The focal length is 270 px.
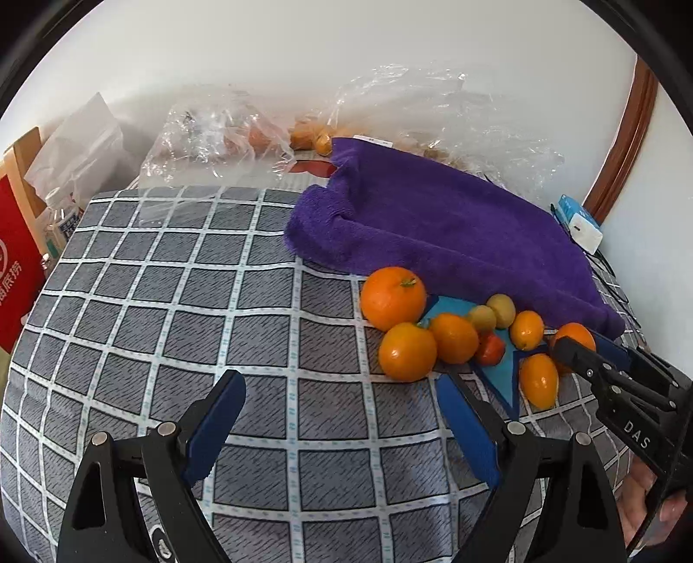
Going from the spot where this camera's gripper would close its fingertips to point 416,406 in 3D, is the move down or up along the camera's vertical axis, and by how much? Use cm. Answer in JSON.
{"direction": "down", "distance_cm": 2.7}

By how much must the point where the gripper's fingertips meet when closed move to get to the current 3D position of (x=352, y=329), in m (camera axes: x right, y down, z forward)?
(0.007, -0.017, 0.039)

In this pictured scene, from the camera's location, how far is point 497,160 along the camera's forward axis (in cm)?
35.7

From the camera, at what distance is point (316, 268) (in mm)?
195

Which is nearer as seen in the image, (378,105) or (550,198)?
(378,105)

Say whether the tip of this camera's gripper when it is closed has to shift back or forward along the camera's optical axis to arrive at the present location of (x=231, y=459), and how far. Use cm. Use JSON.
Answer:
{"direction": "back", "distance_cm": 2.4}

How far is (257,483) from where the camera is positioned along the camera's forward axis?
0.10 meters

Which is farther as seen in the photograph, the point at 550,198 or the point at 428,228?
the point at 550,198

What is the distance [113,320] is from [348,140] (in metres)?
0.32

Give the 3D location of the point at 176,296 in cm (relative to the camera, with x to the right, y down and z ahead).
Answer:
(-11.4, -0.3, 15.8)

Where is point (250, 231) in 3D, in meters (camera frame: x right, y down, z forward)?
(-0.076, -0.058, 0.207)

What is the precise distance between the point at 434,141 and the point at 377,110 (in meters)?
0.10

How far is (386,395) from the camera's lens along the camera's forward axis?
0.14 m

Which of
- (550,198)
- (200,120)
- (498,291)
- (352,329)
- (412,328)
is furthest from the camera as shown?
(550,198)

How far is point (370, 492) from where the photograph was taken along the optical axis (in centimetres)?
10.8

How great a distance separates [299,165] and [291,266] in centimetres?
19.7

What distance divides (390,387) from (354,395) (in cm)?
2.3

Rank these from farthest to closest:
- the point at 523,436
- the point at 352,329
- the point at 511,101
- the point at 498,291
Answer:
the point at 511,101, the point at 498,291, the point at 352,329, the point at 523,436

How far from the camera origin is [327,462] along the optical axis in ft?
0.38

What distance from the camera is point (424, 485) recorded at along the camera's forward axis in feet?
0.37

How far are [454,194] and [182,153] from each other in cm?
34.2

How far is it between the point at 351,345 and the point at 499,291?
0.425 ft

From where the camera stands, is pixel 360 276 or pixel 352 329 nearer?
pixel 352 329

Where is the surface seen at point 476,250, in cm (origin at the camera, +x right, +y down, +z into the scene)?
(13.8, -5.2, 24.7)

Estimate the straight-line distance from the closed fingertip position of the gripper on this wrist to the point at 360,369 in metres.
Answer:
0.03

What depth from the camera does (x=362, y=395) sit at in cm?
14.2

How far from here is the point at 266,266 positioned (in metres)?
0.18
